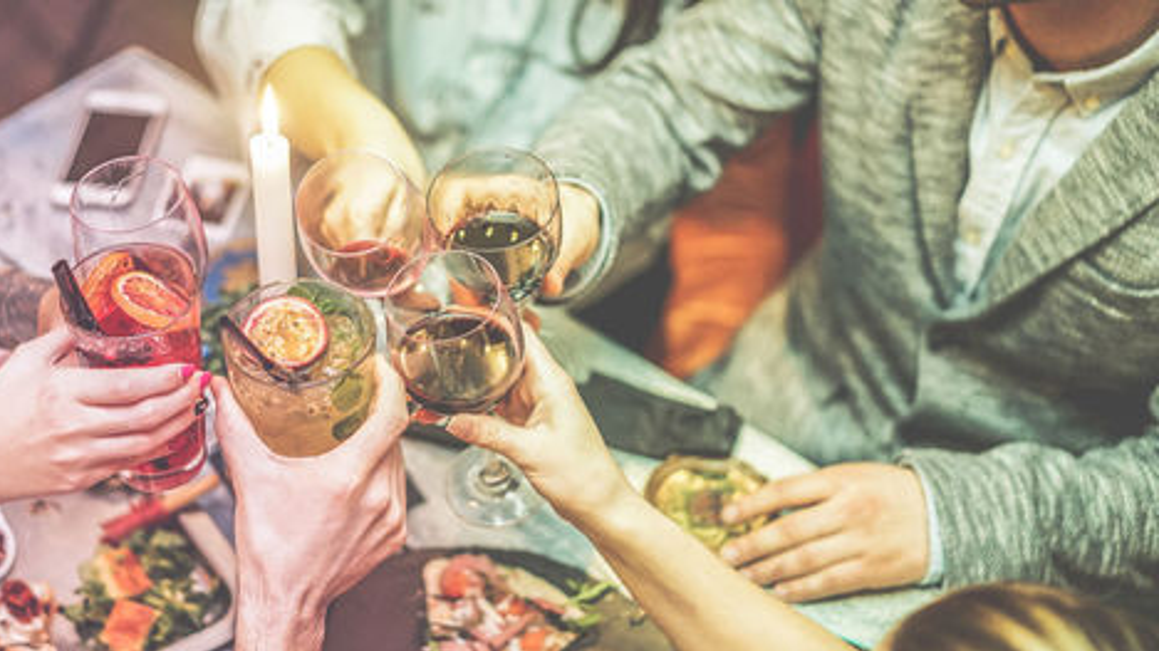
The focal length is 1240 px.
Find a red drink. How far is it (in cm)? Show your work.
Pixel: (147, 335)
Endpoints: (130, 243), (177, 483)
Size in pixels = √((177 − 130)² + (483 − 243)²) = 245 px
Real size ≈ 13.5 cm
Depth = focal length × real size / size in pixels = 1240 × 13.5 / 245 = 68.3 cm
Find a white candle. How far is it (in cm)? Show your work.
Pixel: (273, 199)
Endpoints: (268, 90), (276, 280)
Size in pixels = √((276 − 268)² + (280 − 90)²) = 190 px
Real size ≈ 10.8 cm
Depth = focal length × real size / size in pixels = 1240 × 10.8 / 190 = 70.5 cm
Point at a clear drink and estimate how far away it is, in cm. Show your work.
Pixel: (303, 365)
Endpoints: (293, 283), (313, 454)
Size in pixels = √((313 − 293)² + (454 − 283)²) = 172 px
Real size ≈ 9.1 cm
Depth = focal length × real size / size in pixels = 1240 × 9.1 / 172 = 65.6 cm
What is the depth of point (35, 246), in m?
0.95
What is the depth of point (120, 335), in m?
0.68
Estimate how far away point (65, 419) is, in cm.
65.2
